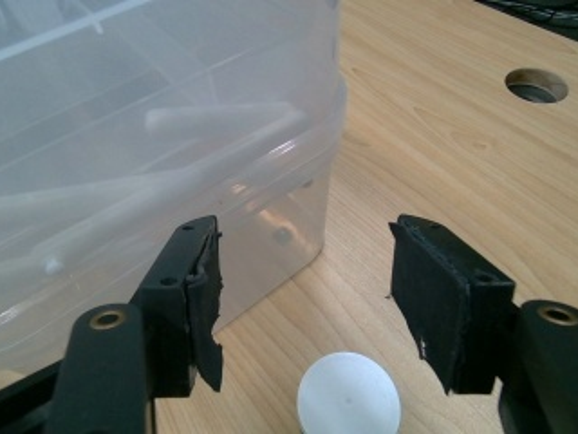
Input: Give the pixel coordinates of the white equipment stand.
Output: Not visible.
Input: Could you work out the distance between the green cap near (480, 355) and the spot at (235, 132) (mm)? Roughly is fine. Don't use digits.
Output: No green cap in view.
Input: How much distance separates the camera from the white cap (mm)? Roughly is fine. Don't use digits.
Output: One hundred fifty-three millimetres.
